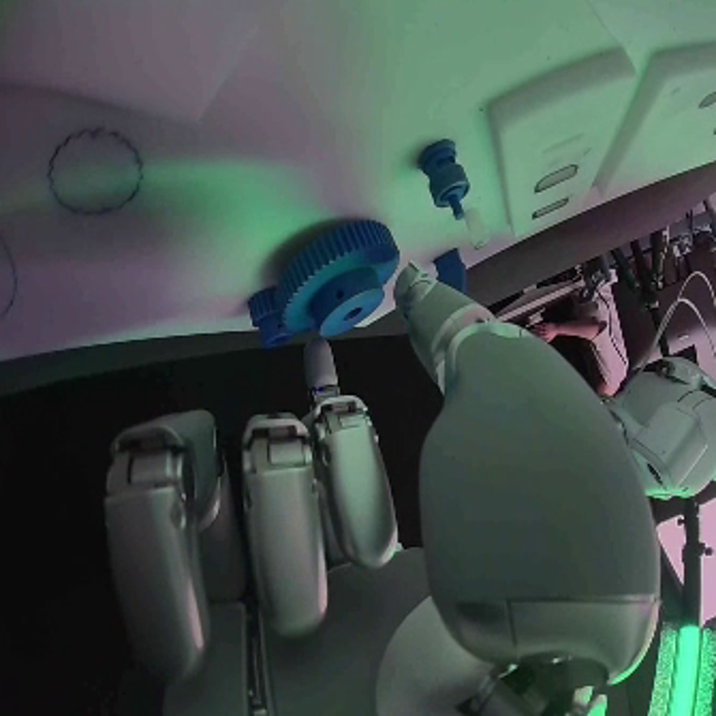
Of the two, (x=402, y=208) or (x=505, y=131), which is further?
(x=402, y=208)

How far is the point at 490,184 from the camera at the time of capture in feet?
0.38

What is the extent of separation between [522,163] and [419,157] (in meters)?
0.04

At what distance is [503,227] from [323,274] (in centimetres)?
13.0

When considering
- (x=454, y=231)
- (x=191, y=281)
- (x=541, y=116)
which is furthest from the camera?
(x=454, y=231)

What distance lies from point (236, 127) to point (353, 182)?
0.149 ft

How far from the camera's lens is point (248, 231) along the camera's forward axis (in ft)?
0.32

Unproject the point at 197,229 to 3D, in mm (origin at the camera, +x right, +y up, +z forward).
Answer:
(-52, 33, 83)

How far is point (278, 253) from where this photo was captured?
11.7 centimetres

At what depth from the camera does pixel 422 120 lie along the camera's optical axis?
0.07 metres

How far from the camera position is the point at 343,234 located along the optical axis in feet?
0.37

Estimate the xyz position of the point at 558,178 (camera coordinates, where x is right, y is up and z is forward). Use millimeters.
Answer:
(92, 72, 106)

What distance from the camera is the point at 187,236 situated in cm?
8.3

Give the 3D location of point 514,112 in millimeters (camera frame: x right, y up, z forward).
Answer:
(46, 63, 69)

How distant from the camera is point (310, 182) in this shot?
87 mm

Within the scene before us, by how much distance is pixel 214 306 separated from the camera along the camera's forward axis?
0.438ft

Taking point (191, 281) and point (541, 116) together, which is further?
point (191, 281)

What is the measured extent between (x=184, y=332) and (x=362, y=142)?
0.12 meters

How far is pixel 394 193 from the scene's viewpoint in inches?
4.24

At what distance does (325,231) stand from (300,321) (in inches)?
1.46

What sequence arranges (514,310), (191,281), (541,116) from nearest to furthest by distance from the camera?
(541,116) → (191,281) → (514,310)

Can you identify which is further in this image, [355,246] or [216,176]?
[355,246]

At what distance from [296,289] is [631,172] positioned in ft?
0.64
